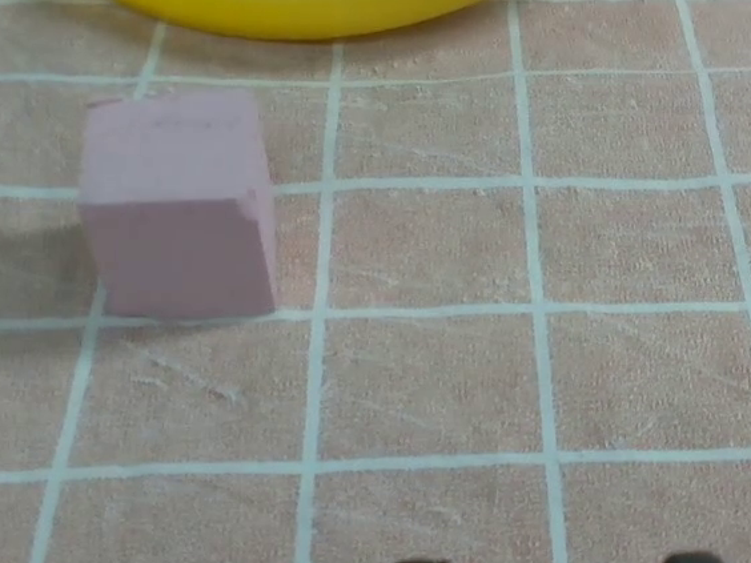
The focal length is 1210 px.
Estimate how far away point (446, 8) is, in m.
0.32
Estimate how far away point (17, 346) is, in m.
0.26
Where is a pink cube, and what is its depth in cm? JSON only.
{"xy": [176, 185], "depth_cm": 24.1}
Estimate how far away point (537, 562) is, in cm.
22.5
